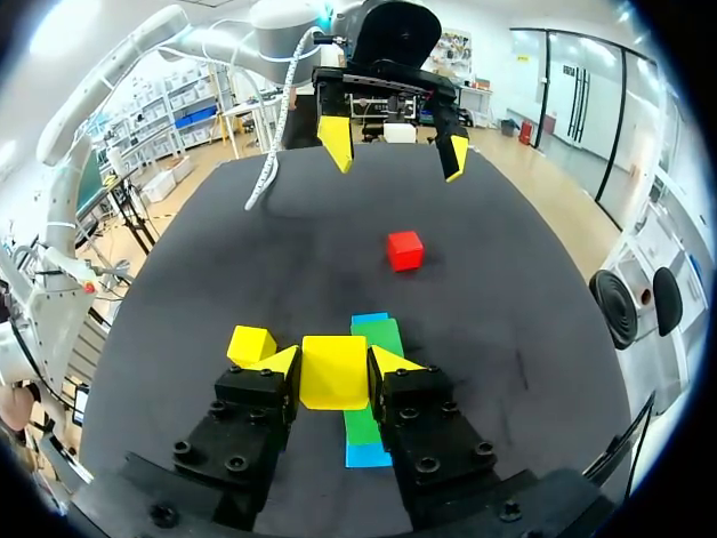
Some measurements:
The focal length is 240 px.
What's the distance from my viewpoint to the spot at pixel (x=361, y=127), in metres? 3.032m
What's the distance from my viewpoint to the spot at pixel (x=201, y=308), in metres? 0.227m
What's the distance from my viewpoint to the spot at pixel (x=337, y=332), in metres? 0.213m
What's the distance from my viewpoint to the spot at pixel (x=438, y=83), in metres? 0.169m
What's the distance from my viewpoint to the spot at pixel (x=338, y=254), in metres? 0.279m
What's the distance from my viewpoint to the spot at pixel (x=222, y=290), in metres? 0.244m
